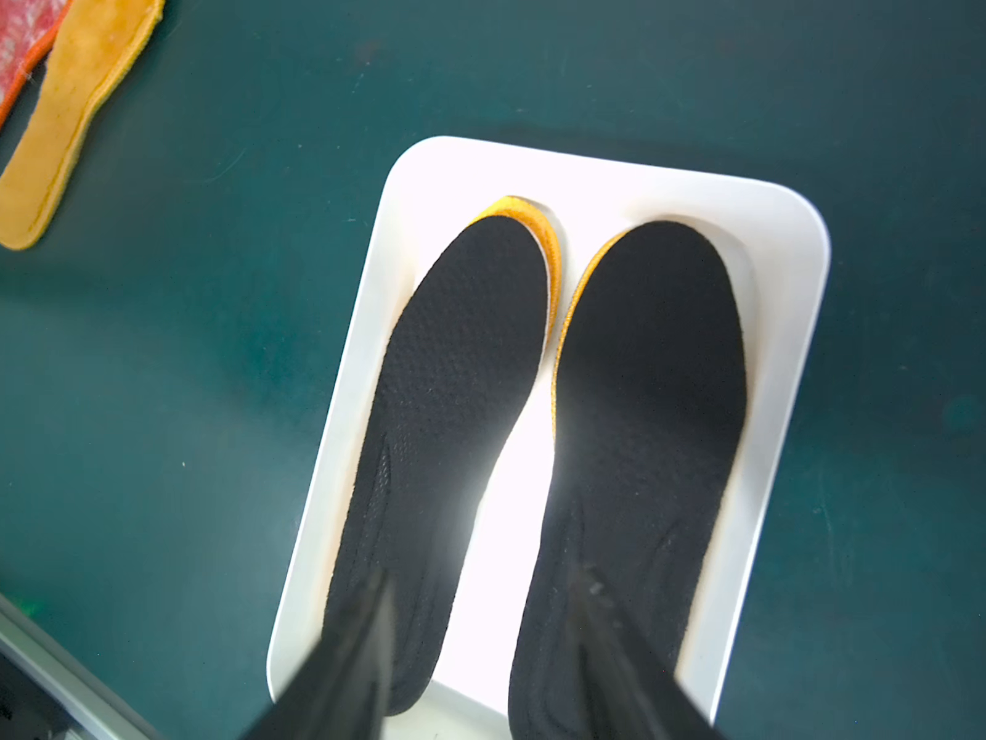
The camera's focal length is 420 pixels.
### In the image from the wrist camera, what shift lines the gripper up on the yellow insole at 107,29 (inches)? Round it. Positive means left and up.
+11, +6

### Would the gripper still be short of the yellow insole at 107,29 after advancing 9 inches in the direction it points? Yes or no?
Yes.

